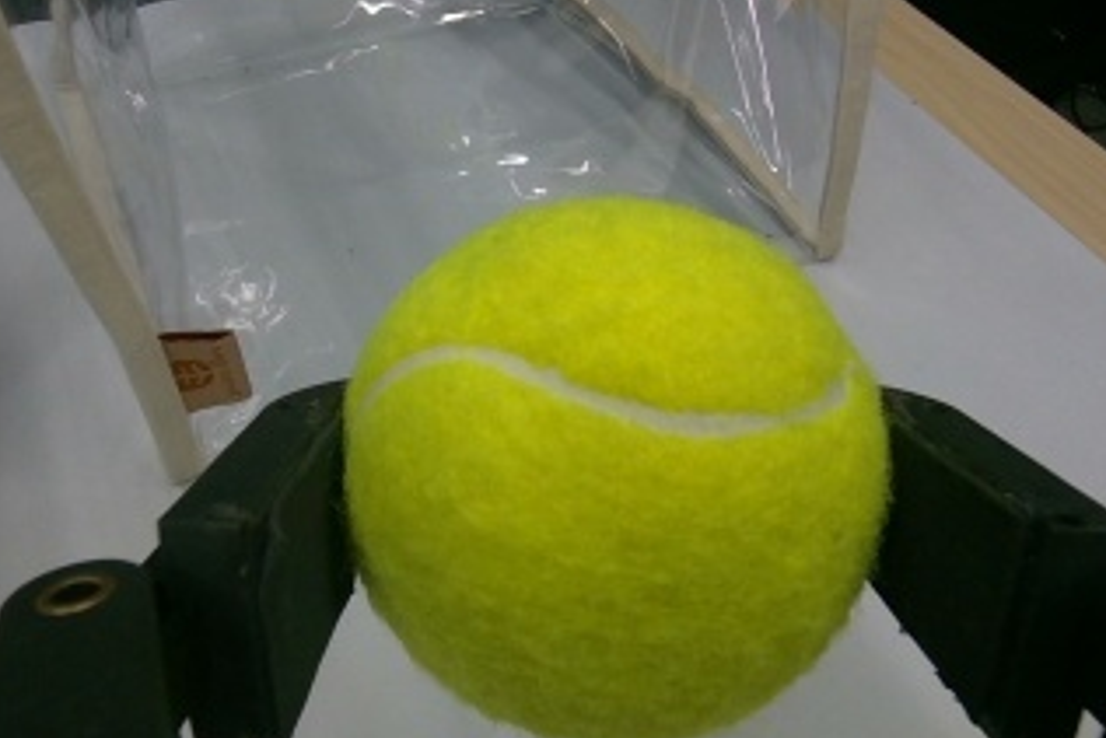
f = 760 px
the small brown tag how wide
16 millimetres
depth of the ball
69 millimetres
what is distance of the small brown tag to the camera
196 millimetres
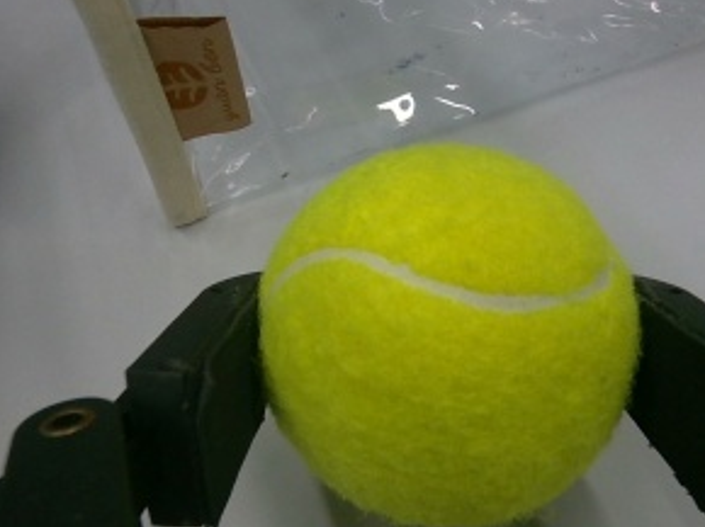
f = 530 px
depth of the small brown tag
117 millimetres
